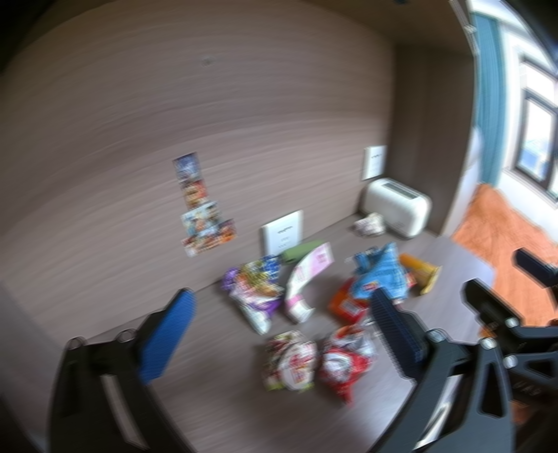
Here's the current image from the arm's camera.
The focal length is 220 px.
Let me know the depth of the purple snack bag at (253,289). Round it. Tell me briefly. Maybe 13 inches.
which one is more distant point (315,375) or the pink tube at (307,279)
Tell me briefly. The pink tube at (307,279), it's more distant.
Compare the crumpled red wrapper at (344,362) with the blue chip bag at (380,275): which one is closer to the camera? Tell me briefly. The closer one is the crumpled red wrapper.
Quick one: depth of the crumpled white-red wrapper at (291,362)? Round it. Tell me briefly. Depth: 9 inches.
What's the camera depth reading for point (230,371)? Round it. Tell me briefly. Roughly 10 inches.
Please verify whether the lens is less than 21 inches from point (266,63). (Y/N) Y.
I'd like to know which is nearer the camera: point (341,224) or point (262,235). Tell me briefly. Point (262,235) is the nearer one.
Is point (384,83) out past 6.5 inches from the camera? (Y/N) Y.
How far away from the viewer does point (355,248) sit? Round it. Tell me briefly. Point (355,248) sits about 18 inches away.
